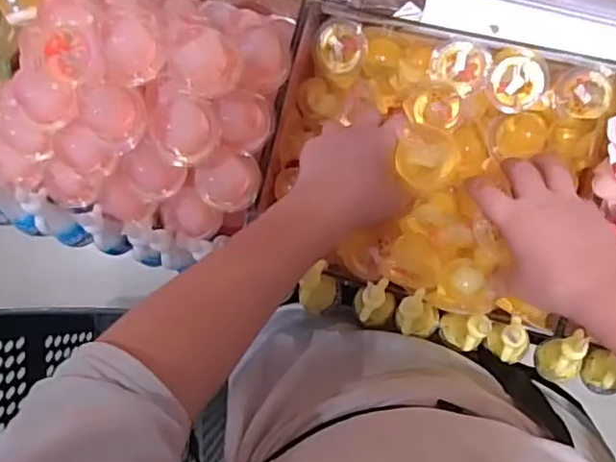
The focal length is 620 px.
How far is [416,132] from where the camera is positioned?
1.802 feet

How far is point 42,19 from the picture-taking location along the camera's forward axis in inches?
20.83

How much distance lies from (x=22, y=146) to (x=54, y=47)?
0.371 feet

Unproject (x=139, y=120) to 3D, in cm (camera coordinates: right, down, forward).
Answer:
(-14.3, -9.3, 54.3)

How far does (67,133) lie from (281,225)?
223 mm

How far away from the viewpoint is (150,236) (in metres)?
0.58

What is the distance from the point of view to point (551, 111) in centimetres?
58.2

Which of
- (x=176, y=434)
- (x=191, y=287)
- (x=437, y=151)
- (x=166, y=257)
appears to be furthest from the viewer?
(x=166, y=257)

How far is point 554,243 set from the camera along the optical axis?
476 mm

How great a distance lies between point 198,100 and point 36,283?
1324 mm

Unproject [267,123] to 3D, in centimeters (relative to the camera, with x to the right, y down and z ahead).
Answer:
(-3.6, -9.7, 57.8)

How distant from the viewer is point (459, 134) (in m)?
0.60

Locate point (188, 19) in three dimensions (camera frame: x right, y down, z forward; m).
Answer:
(-0.104, -0.184, 0.566)

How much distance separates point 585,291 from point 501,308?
0.11 m

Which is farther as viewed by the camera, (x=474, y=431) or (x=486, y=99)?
(x=486, y=99)

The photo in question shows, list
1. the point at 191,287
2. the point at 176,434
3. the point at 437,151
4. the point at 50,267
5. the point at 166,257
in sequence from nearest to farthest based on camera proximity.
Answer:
1. the point at 176,434
2. the point at 191,287
3. the point at 437,151
4. the point at 166,257
5. the point at 50,267

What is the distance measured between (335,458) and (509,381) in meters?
0.23

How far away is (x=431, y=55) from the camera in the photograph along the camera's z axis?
61.3cm

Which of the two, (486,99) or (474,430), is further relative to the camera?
(486,99)

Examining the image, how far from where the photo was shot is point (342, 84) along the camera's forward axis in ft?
2.11

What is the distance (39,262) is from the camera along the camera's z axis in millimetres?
1666

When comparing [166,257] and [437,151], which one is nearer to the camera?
[437,151]

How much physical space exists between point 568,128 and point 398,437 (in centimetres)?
35.2
